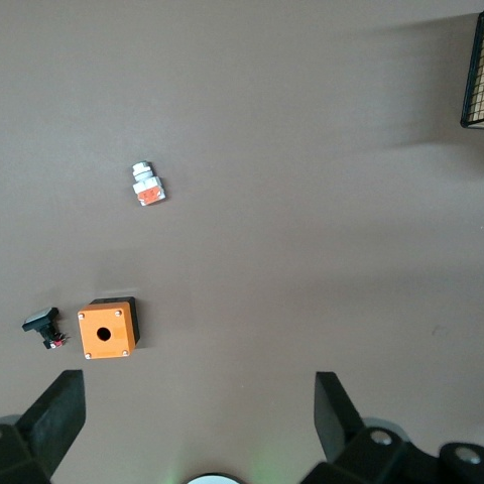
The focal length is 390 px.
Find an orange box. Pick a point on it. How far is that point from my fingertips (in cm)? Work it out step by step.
Where the fingertips would meet: pixel (199, 393), depth ≈ 16.4 cm
Orange box: pixel (110, 332), depth ≈ 59.4 cm
Ahead = object depth - fingertip depth = 59.4 - 16.4 = 43.0 cm
Right of the fingertips ≈ -16.3 cm
Down from the fingertips ≈ 6.9 cm
Straight-line distance = √(ahead² + right² + down²) = √(43.0² + (-16.3)² + 6.9²) = 46.5 cm
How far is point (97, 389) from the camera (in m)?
0.677
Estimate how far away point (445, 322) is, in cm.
63.0
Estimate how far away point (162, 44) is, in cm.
58.0
